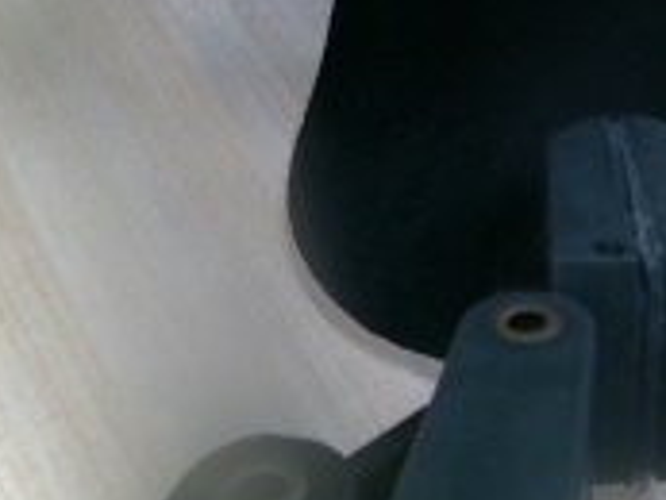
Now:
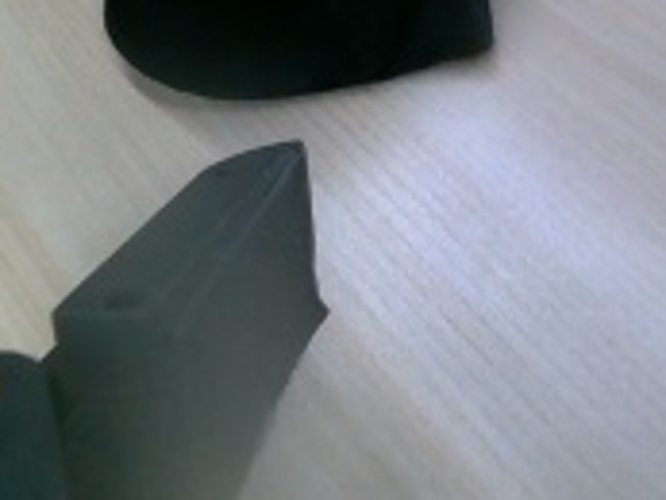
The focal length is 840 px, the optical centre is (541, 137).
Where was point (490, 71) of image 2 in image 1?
out of view
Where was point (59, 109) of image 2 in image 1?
[199, 287]
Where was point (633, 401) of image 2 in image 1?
out of view
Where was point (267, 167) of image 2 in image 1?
on the gripper
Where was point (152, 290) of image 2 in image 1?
on the gripper
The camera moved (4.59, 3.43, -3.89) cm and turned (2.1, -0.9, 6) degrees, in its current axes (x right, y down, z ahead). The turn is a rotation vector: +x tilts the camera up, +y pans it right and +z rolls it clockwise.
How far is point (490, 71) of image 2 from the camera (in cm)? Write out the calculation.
In image 1: out of view, so can't triangulate
Depth by eye ≈ 14.9 cm
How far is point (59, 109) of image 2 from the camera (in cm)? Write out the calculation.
In image 1: (199, 287)
Lens distortion: small
With the camera's turn undone = (199, 287) rotated by (-2.1, 0.9, -6) degrees = (231, 352)
Disparity in y = 352 − 109 = 243 px
Pixels from centre = 352 − 137 = 215 px
Depth = (focal length × move down − pixels from centre × move ahead) / disparity = (840 × 3.43 − 215 × (-3.89)) / 243 = (2881.2 − (-836.35)) / 243 = 3717.55 / 243 = 15.3 cm
